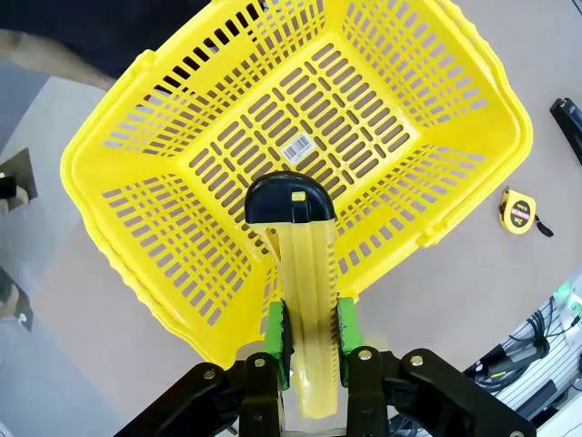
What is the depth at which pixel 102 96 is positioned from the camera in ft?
4.088

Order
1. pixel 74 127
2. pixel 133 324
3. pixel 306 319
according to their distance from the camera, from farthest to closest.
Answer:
pixel 74 127 > pixel 133 324 > pixel 306 319

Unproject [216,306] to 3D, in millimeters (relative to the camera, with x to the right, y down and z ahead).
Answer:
(-80, 76, 325)

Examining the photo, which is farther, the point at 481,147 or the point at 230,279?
the point at 230,279

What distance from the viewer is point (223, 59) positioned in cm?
29.3

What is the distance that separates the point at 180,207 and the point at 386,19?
0.314 m

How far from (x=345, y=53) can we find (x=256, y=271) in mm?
312

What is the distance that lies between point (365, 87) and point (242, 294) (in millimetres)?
304

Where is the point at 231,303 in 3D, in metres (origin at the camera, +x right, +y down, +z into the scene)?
(-0.069, 0.077, 0.348)

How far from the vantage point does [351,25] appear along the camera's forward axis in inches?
13.22

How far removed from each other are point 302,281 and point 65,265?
536mm

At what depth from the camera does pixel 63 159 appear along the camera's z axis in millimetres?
240

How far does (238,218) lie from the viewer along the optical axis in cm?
44.1

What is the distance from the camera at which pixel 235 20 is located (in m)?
0.247

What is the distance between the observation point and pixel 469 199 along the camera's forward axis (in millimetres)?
235

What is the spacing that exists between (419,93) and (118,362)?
642 mm

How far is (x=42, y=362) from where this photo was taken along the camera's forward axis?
165.0cm

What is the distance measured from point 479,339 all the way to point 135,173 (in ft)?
1.850

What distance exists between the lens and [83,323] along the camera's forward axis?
1.651 ft

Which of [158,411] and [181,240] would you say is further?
[181,240]

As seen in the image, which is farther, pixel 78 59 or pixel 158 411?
pixel 78 59

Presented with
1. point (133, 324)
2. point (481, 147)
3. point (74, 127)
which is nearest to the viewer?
point (481, 147)

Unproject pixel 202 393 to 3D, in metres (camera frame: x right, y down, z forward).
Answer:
(-0.030, 0.051, 0.094)
